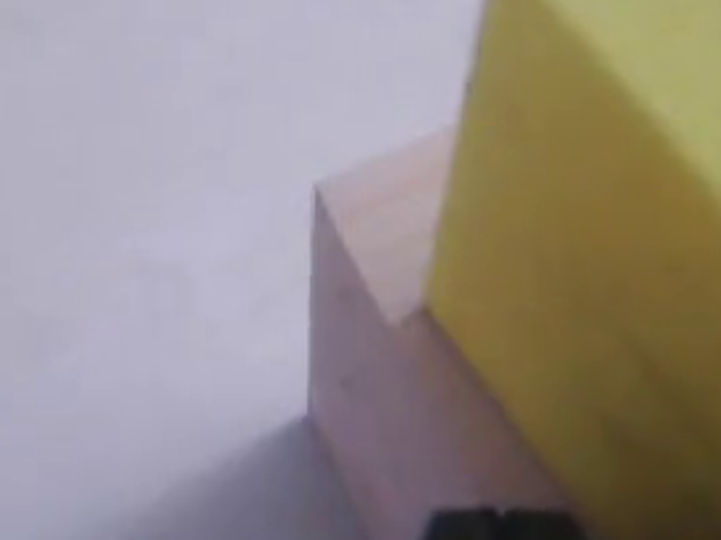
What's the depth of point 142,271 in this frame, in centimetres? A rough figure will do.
Around 22 cm.
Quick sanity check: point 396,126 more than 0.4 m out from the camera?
no
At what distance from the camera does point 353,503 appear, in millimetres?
207 mm from the camera.
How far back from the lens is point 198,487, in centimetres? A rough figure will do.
Maybe 21 cm.
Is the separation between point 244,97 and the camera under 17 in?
yes
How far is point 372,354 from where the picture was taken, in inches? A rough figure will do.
Maybe 6 in.
